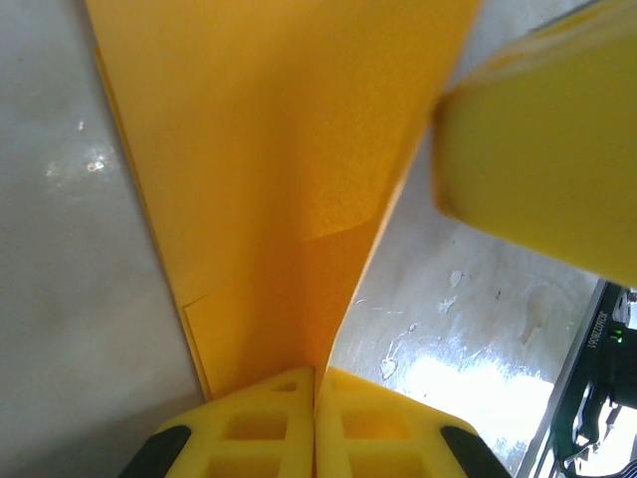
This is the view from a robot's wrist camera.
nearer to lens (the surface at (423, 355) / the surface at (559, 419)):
The surface at (423, 355).
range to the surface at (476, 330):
163 millimeters.
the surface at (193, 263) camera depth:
73 millimeters.
